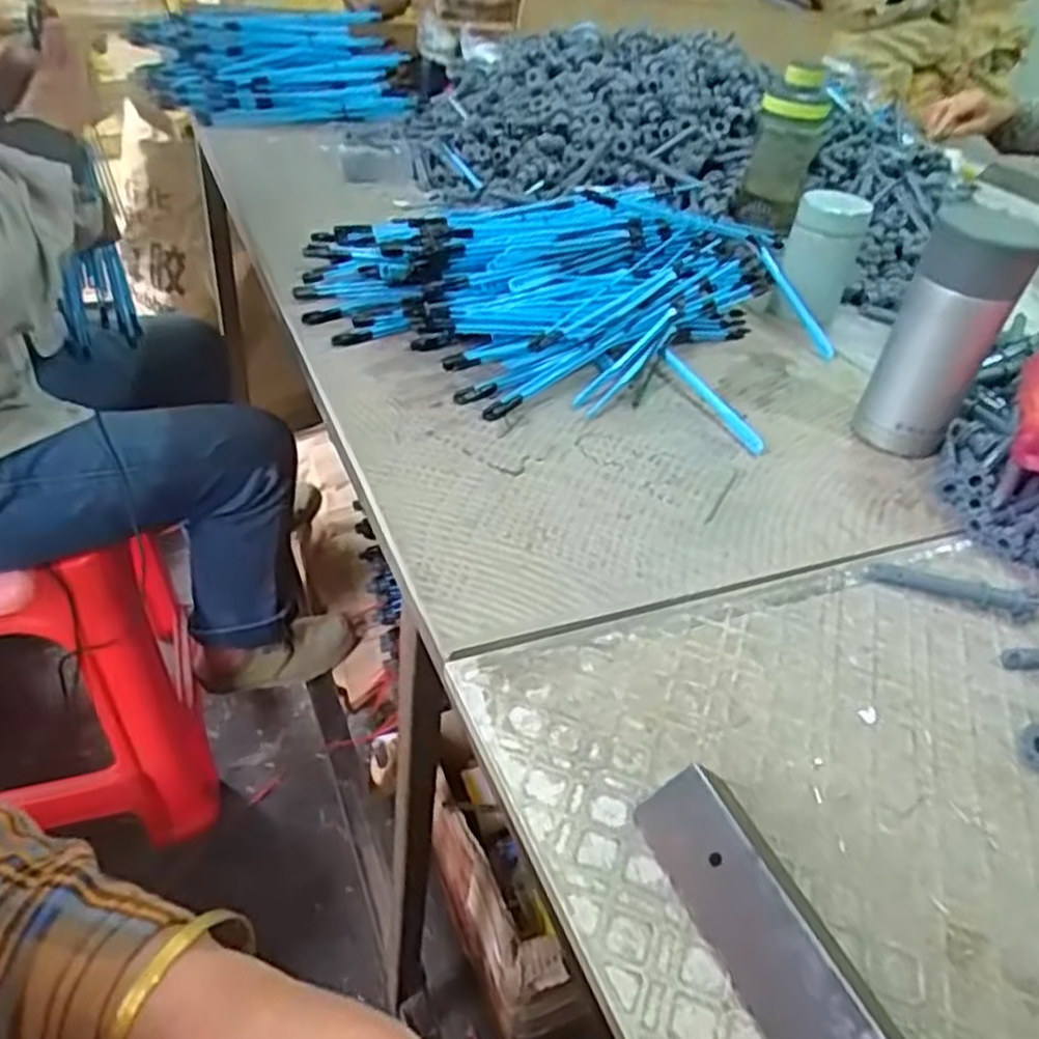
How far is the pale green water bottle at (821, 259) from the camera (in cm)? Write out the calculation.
Edge pixels: (836, 190), (793, 320)
Actual span: about 13.2 cm
Apparent span = sqrt((836 - 793)^2 + (320 - 190)^2) = 137 px
Focal length: about 820 px
Distance = focal length * actual span / apparent span = 820 * 13.2 / 137 = 79.0 cm
